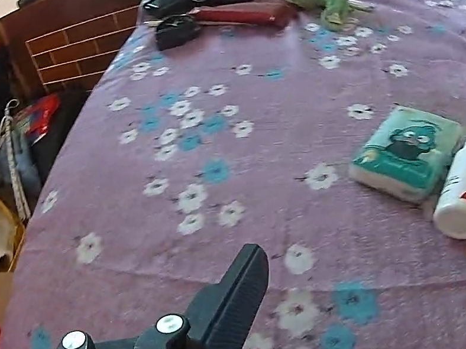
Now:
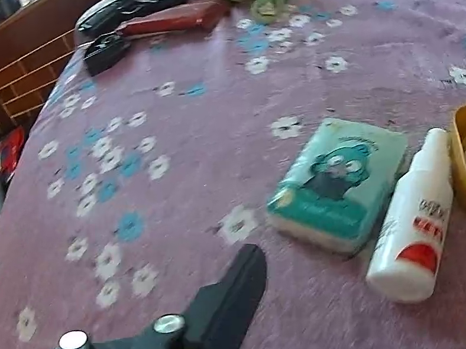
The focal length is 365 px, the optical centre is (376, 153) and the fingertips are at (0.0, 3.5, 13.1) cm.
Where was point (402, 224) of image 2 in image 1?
[462, 178]
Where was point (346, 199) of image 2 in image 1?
[419, 160]
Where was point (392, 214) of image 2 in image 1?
[454, 172]
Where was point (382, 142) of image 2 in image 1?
[444, 126]
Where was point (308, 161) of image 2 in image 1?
[387, 132]
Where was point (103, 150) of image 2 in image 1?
[182, 110]
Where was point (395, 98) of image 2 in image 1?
[446, 101]
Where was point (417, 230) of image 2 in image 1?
out of view
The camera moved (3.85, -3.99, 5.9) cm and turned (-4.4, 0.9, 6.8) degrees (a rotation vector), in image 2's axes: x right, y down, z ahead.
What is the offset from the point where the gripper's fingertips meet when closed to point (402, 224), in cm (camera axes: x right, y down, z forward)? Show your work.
In image 1: (462, 178)
Lens distortion: small
With the camera's turn undone = (462, 178) rotated by (4.4, -0.9, -6.8) degrees = (457, 140)
Shift in y = 140 - 224 = -84 px
Pixels from centre = 140 - 153 = -13 px
Depth = (focal length * move down - pixels from centre * move ahead) / shift = (365 * (-3.99) - (-13) * 5.9) / (-84) = (-1456.35 - (-76.7)) / (-84) = -1379.65 / (-84) = 16.4 cm
Right of the camera = (x - centre x) * depth / focal length = (402 - 376) * 16.4 / 365 = 1.2 cm
Down from the camera = (y - centre y) * depth / focal length = (224 - 153) * 16.4 / 365 = 3.2 cm
Offset = (right, down, depth) - fingertips = (1.2, 3.2, 16.4) - (0.0, 3.5, 13.1) = (1.2, -0.3, 3.3) cm
Between the fingers? no
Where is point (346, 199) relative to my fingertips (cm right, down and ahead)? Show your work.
In image 1: (419, 160)
Lens distortion: small
With the camera's turn undone = (419, 160) rotated by (4.4, -0.9, -6.8) degrees = (412, 127)
Shift in y = 127 - 199 = -72 px
Pixels from centre = 127 - 153 = -26 px
Depth = (focal length * move down - pixels from centre * move ahead) / shift = (365 * (-3.99) - (-26) * 5.9) / (-72) = (-1456.35 - (-153.4)) / (-72) = -1302.95 / (-72) = 18.1 cm
Right of the camera = (x - centre x) * depth / focal length = (346 - 376) * 18.1 / 365 = -1.5 cm
Down from the camera = (y - centre y) * depth / focal length = (199 - 153) * 18.1 / 365 = 2.3 cm
Offset = (right, down, depth) - fingertips = (-1.5, 2.3, 18.1) - (0.0, 3.5, 13.1) = (-1.5, -1.2, 5.0) cm
Between the fingers? no
